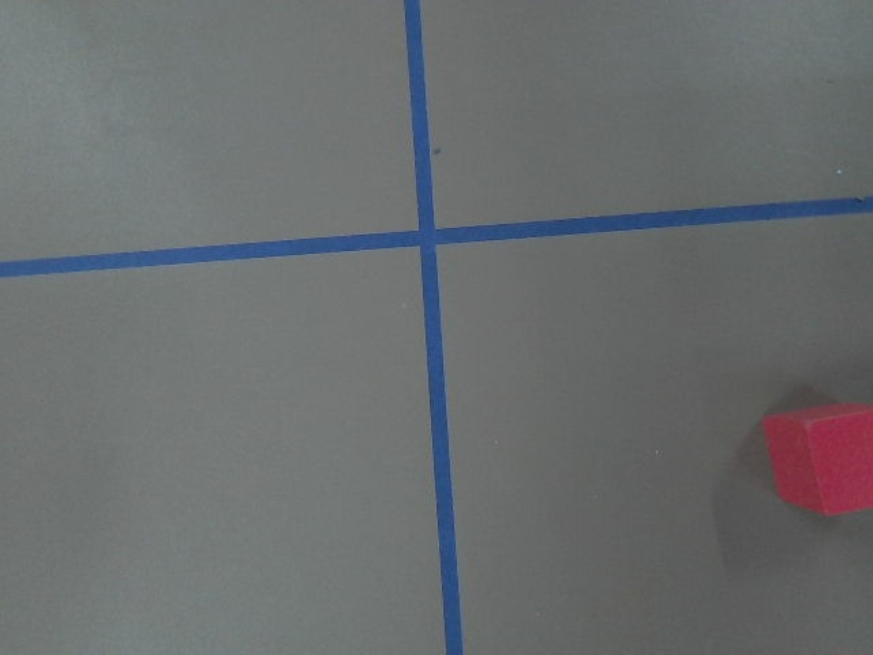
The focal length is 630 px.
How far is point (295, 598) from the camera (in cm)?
39.3
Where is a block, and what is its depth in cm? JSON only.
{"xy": [819, 457], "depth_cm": 33.9}
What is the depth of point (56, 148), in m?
0.43
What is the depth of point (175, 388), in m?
0.41
